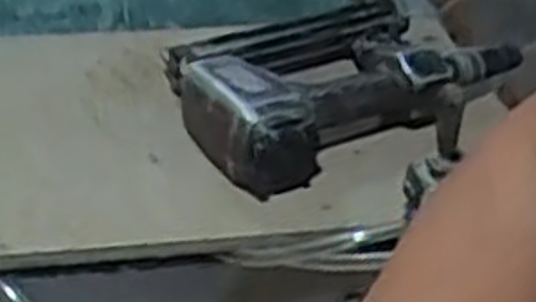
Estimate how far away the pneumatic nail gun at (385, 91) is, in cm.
85.0
